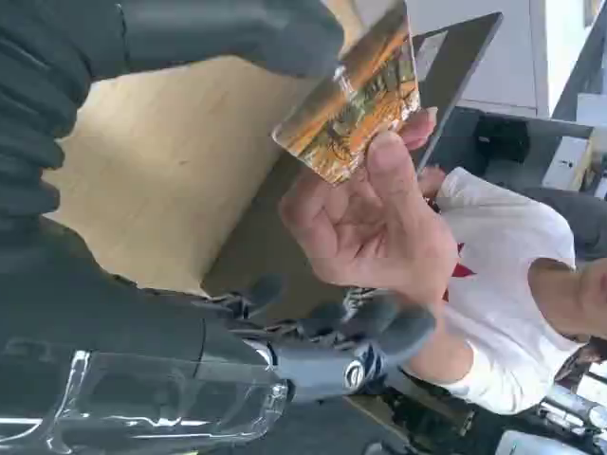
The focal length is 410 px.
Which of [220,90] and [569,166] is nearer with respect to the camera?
[220,90]

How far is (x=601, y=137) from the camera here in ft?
6.566

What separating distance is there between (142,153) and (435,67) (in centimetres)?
29.3

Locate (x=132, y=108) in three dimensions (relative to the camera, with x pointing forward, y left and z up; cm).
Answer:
(39.2, 15.7, 11.0)

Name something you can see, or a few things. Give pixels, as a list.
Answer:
- card (354,94)

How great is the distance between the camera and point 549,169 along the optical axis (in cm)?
205.6

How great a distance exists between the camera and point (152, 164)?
42.4cm

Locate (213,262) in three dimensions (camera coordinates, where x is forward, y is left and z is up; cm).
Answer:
(52.3, 11.1, -4.3)

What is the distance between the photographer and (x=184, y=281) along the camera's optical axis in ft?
1.640

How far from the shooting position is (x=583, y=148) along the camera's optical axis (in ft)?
6.454

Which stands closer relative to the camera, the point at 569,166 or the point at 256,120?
the point at 256,120

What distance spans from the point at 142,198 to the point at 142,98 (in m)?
0.098

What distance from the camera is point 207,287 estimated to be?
1.698 feet

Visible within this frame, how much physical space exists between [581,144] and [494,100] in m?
1.852

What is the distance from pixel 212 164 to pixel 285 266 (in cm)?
15.6

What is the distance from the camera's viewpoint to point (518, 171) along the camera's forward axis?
7.252 feet

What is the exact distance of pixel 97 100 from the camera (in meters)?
0.367
